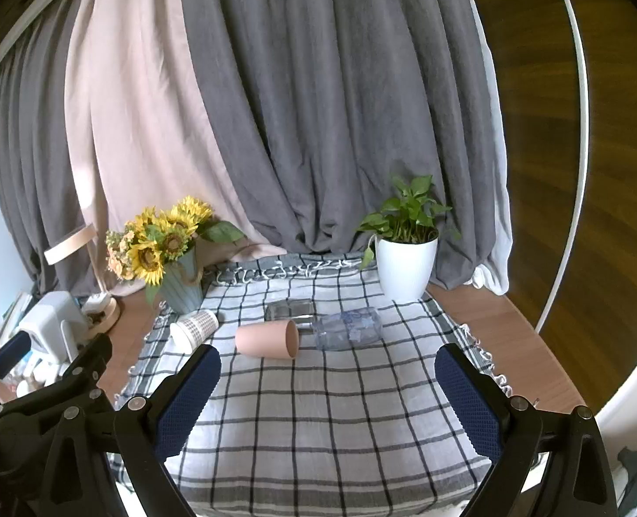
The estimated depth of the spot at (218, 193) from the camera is 26.1 inches.
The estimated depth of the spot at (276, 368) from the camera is 18.1 inches.
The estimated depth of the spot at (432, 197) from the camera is 22.7 inches.
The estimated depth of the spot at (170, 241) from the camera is 19.6 inches.
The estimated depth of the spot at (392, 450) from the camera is 11.6 inches.
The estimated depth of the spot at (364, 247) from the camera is 29.3 inches.
